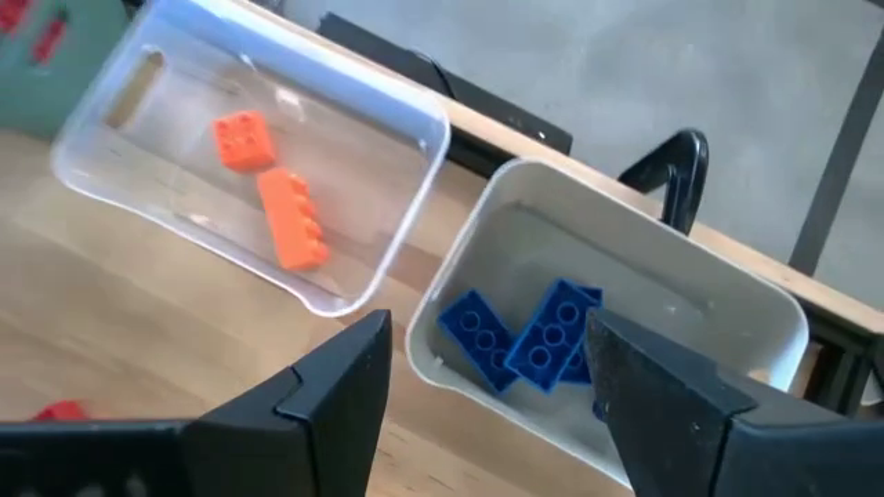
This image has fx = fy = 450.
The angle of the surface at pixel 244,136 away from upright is 84°.
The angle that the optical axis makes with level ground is 81°.
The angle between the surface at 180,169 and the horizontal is 0°.
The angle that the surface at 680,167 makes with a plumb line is 1°.
